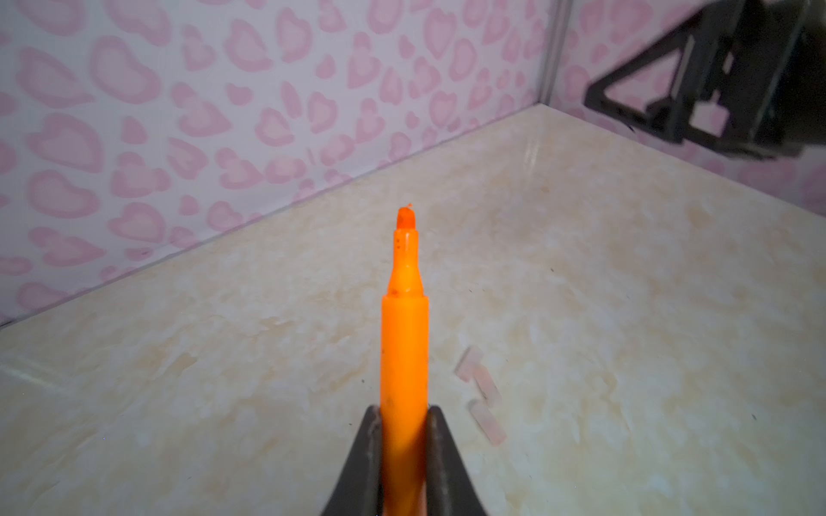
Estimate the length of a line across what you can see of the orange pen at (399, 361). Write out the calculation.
Real size ≈ 1.4 cm
Edges: (381, 361), (427, 361)
Size in the image = 427 − 381 = 46 px
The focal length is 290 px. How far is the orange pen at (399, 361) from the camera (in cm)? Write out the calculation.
Distance from the camera = focal length × real size / size in the image = 290 × 1.4 / 46 = 8.8 cm
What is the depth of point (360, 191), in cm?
56.6
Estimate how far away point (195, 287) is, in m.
0.45
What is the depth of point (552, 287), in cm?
37.8
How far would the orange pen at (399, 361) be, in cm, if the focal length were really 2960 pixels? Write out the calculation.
Distance from the camera = focal length × real size / size in the image = 2960 × 1.4 / 46 = 90.1 cm
